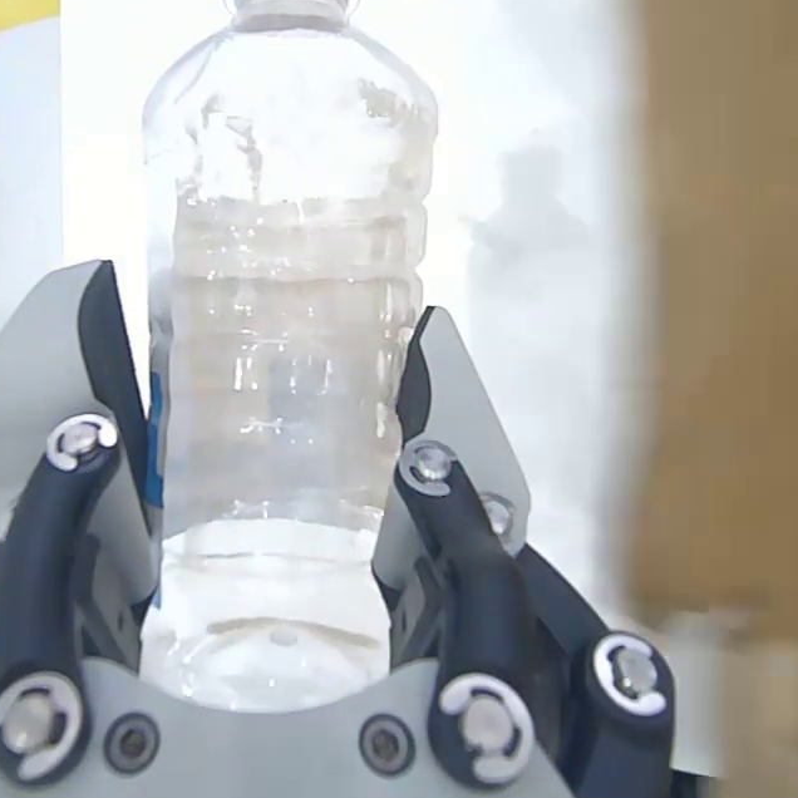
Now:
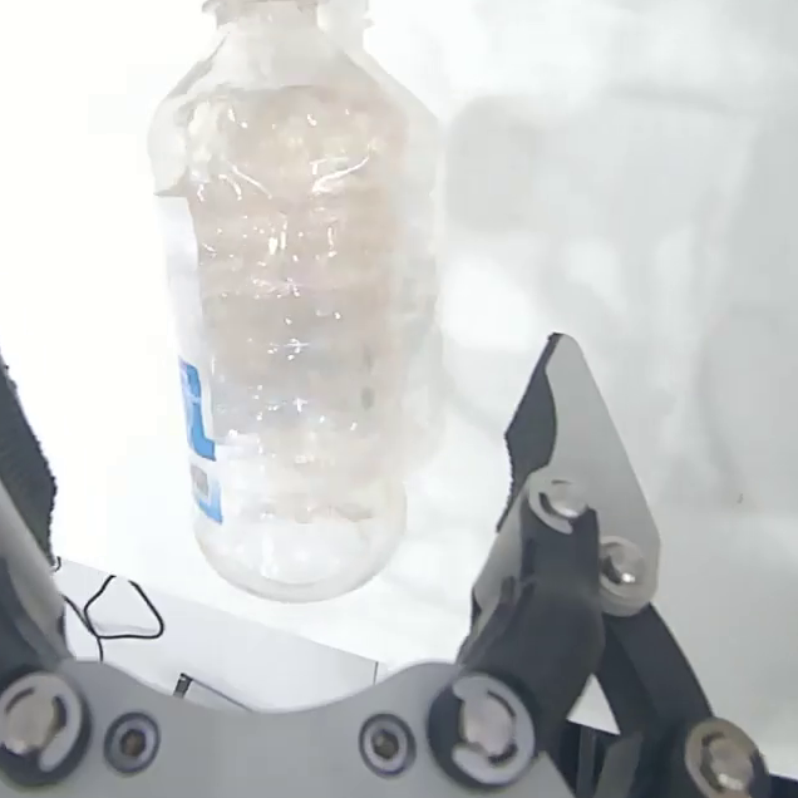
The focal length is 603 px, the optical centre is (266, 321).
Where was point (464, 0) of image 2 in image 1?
[455, 318]
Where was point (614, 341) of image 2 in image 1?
[560, 478]
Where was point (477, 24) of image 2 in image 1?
[462, 328]
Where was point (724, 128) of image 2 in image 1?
[587, 369]
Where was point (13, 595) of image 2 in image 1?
on the gripper
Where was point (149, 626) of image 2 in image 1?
out of view
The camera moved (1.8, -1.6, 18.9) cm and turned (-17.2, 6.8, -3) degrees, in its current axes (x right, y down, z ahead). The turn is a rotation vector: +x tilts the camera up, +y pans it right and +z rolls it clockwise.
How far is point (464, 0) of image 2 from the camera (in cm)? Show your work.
Match in image 1: (455, 318)
Lens distortion: small
Without the rotation = (455, 318) rotated by (17.2, -6.8, 3) degrees = (390, 142)
Shift in y = 142 − 0 = 142 px
Pixels from centre = 142 − 321 = -179 px
Depth = (focal length × move down − pixels from centre × move ahead) / shift = (603 × (-1.6) − (-179) × 18.9) / 142 = (-964.8 − (-3383.1)) / 142 = 2418.3 / 142 = 17.0 cm
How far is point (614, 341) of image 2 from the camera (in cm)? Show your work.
Match in image 1: (560, 478)
Lens distortion: small
Without the rotation = (560, 478) rotated by (17.2, -6.8, 3) degrees = (464, 303)
Shift in x = 464 − 614 = -150 px
Pixels from centre = 464 − 266 = 198 px
Depth = (focal length × move right − pixels from centre × move ahead) / shift = (603 × 1.8 − 198 × 18.9) / (-150) = (1085.4 − 3742.2) / (-150) = -2656.8 / (-150) = 17.7 cm
